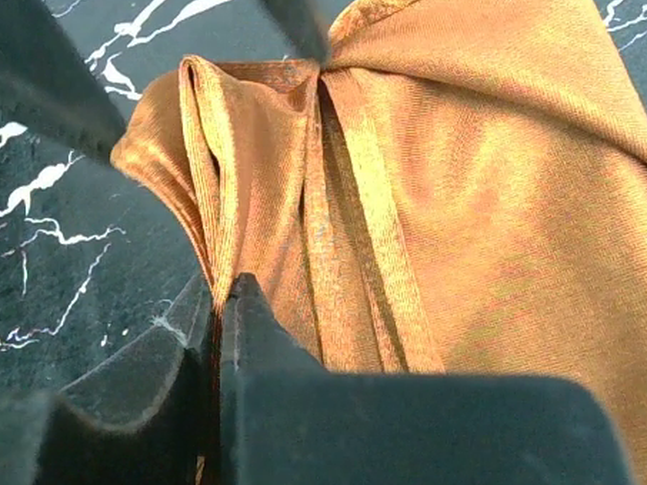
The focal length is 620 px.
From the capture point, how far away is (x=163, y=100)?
0.456ft

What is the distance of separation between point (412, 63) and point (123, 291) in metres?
0.115

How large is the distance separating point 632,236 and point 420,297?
47 millimetres

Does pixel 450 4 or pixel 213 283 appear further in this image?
pixel 450 4

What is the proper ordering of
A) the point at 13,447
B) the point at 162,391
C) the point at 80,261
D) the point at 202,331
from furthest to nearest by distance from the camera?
the point at 80,261
the point at 202,331
the point at 162,391
the point at 13,447

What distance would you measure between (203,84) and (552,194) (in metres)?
0.082

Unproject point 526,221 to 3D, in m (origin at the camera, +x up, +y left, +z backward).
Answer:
(0.005, -0.046, -0.149)

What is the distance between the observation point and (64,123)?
0.119 metres

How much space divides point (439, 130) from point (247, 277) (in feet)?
0.205

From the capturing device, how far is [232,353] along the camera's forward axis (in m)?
0.094

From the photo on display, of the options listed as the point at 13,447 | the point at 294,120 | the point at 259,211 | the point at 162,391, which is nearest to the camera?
the point at 13,447

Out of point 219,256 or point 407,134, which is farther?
point 407,134

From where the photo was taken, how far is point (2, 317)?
8.44 inches

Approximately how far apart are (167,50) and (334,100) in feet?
0.305

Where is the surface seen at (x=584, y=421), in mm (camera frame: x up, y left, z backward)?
(-9, -13, -34)

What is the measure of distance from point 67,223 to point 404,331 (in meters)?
0.132

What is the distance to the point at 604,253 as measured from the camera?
5.53 inches

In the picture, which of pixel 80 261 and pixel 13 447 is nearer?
pixel 13 447

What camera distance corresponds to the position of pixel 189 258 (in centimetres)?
19.4

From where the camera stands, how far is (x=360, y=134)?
161 millimetres

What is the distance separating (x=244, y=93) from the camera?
0.139 metres

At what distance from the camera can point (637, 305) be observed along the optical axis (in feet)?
0.447

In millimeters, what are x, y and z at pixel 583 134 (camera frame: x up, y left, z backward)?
(24, -58, -145)
